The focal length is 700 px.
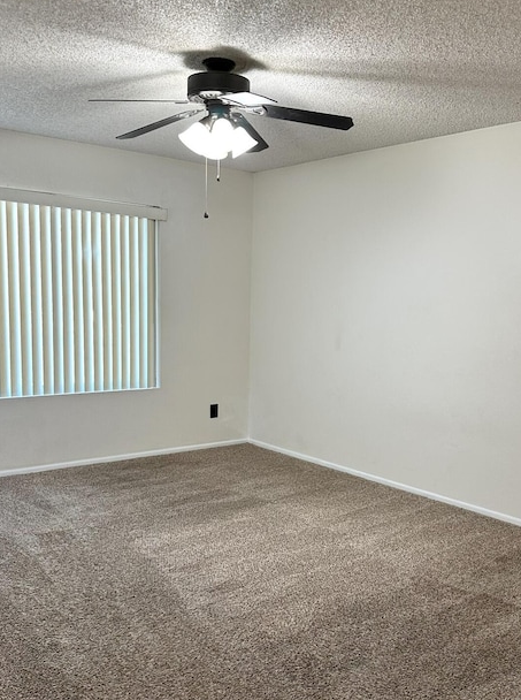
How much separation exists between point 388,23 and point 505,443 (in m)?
2.41

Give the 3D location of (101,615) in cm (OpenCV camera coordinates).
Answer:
(-63, 105, 274)

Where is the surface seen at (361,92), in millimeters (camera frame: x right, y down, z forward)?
(494, -1242, 3449)

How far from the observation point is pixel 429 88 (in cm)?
332

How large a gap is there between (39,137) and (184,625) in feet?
11.2

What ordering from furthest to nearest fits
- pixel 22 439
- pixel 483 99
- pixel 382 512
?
pixel 22 439 → pixel 382 512 → pixel 483 99

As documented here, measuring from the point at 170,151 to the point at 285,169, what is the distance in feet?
3.05

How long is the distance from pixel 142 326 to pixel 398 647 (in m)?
3.41

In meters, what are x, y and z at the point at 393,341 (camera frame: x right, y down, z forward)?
(0.89, -0.06, 4.64)

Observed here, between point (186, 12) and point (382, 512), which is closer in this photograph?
point (186, 12)

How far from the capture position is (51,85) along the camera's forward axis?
11.5ft

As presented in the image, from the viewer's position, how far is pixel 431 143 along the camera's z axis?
4347 millimetres

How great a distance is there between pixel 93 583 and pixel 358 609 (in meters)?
1.16

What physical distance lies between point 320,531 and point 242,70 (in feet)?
7.64

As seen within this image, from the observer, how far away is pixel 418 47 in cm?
281

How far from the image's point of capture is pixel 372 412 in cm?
482

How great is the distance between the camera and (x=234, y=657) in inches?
95.1

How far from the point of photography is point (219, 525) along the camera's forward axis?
380 cm

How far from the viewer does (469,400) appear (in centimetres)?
416

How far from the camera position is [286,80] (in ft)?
10.9

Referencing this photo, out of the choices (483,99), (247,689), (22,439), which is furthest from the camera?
(22,439)

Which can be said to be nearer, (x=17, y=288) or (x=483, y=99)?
(x=483, y=99)

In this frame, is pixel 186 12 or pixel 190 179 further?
pixel 190 179
